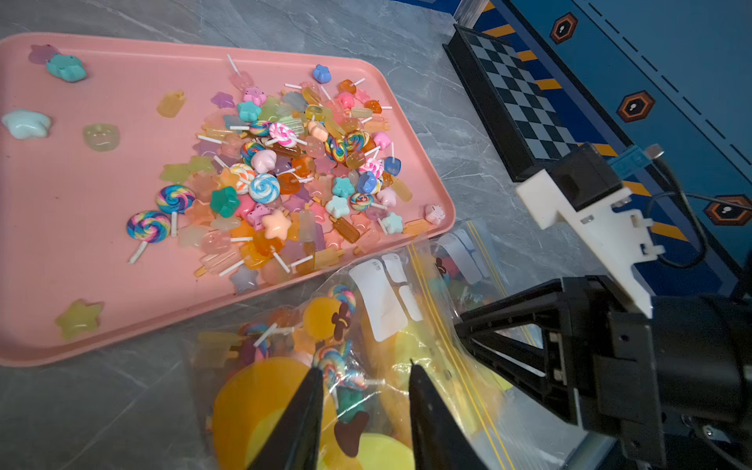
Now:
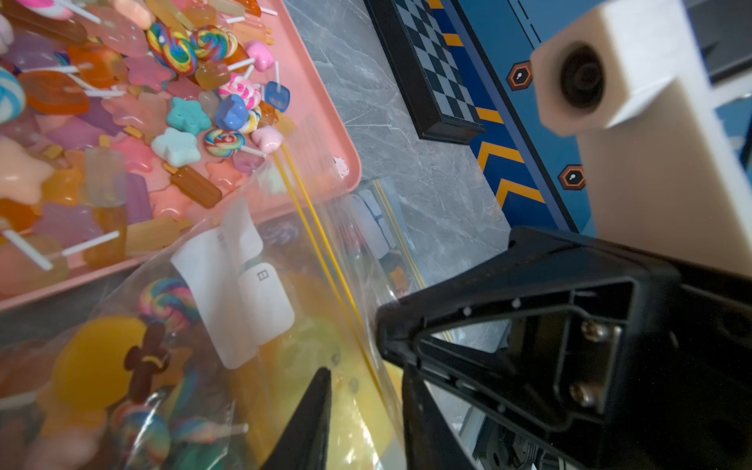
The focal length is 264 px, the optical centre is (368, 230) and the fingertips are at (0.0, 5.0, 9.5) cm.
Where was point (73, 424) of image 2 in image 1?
[304, 350]
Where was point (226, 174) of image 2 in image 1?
[362, 221]
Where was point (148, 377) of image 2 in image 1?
[341, 329]
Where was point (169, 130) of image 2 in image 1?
[334, 197]
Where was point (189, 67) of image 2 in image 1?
[343, 158]
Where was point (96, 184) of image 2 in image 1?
[303, 229]
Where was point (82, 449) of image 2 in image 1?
[306, 363]
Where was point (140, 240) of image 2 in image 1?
[320, 260]
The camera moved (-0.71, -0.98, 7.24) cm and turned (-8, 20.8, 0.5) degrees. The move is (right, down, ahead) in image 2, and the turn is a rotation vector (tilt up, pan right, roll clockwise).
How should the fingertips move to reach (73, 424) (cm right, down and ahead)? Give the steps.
In image 1: (304, 350)
Lens distortion: small
Corrected for the turn = (304, 350) rotated by (8, -20.8, -0.5) degrees = (196, 325)
Shift in x = 196 - 73 = 123 px
Pixels from centre = 196 - 368 = -172 px
Depth = (focal length · move right - pixels from centre · move ahead) / shift = (264 · (-0.71) - (-172) · 7.24) / 123 = (-187.44 - (-1245.28)) / 123 = 1057.84 / 123 = 8.6 cm
Right of the camera ≈ -9.7 cm
Down from the camera ≈ 6.0 cm
From the fingertips = (right, down, depth) - fingertips = (-9.7, 6.0, 8.6) - (0.0, 5.0, 9.5) = (-9.7, 1.0, -0.9) cm
Between the fingers? no
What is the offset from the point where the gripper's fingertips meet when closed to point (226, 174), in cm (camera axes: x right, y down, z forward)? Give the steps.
In image 1: (362, 221)
Lens distortion: small
Corrected for the turn = (362, 221) rotated by (8, -20.8, -0.5) degrees = (259, 182)
Shift in x = 259 - 226 = 33 px
Pixels from centre = 259 - 368 = -109 px
Depth = (focal length · move right - pixels from centre · move ahead) / shift = (264 · (-0.71) - (-109) · 7.24) / 33 = (-187.44 - (-789.16)) / 33 = 601.72 / 33 = 18.2 cm
Right of the camera ≈ -9.7 cm
Down from the camera ≈ -3.6 cm
From the fingertips = (right, down, depth) - fingertips = (-9.7, -3.6, 18.2) - (0.0, 5.0, 9.5) = (-9.7, -8.6, 8.7) cm
Between the fingers? no
